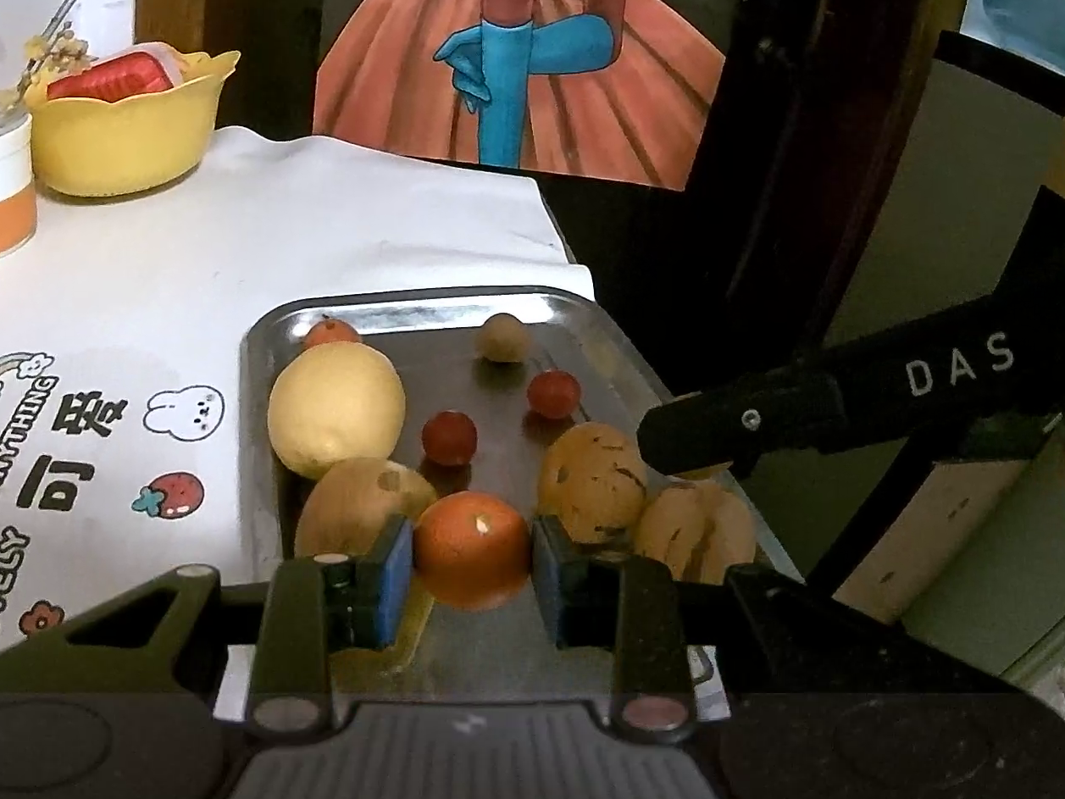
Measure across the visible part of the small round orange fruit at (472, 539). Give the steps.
Physical span ≈ 3.1 cm
Edge pixels: (472, 491), (472, 609)
Span in the image = 609 − 491 = 118 px
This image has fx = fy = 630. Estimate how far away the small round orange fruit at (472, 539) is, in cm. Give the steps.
Distance from the camera = focal length × physical span / span in the image = 630 × 3.1 / 118 = 16.6 cm
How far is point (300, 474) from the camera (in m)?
0.24
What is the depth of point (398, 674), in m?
0.19
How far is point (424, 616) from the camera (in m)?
0.19
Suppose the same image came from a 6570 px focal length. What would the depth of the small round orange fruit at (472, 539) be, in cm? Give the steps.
Distance from the camera = focal length × physical span / span in the image = 6570 × 3.1 / 118 = 172.6 cm
